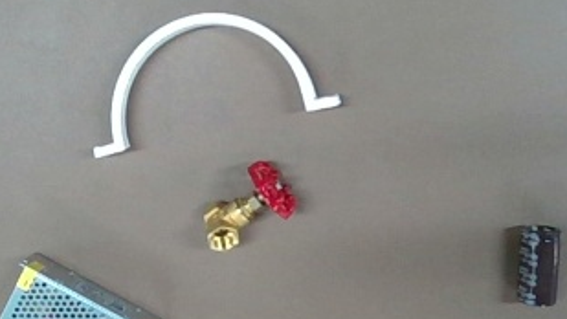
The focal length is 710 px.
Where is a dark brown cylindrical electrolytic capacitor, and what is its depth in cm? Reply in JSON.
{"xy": [538, 252], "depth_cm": 55.8}
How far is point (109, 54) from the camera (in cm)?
57.7
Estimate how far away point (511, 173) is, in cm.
57.8
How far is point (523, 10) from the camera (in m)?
0.557
